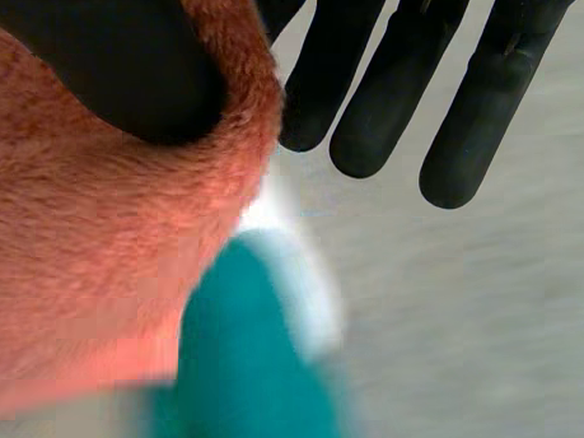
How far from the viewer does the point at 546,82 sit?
513 millimetres

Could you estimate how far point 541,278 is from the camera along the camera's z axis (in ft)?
1.933

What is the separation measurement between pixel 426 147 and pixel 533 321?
25.3 centimetres

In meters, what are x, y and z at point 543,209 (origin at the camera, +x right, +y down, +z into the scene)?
(0.284, -0.011, 0.560)

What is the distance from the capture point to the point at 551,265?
1.905 ft

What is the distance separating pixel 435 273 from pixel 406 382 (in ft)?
0.556

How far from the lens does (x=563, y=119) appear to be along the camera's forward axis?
20.56 inches

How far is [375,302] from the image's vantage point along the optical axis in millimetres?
656

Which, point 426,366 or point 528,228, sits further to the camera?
point 426,366

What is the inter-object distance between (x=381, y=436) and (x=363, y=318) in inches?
7.54

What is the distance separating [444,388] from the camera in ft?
2.217

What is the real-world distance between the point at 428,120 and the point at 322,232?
19.0 cm

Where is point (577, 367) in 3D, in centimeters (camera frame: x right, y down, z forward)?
(34.9, 18.1, 61.7)

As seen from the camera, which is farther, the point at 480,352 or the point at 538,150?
the point at 480,352

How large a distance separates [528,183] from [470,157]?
1.608ft

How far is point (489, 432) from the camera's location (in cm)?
68.2

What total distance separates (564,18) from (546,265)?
0.273 metres

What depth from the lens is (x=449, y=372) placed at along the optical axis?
0.665 meters

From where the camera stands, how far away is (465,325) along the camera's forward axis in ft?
2.085

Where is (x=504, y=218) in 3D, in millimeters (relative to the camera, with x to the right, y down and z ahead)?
(245, -1, 575)
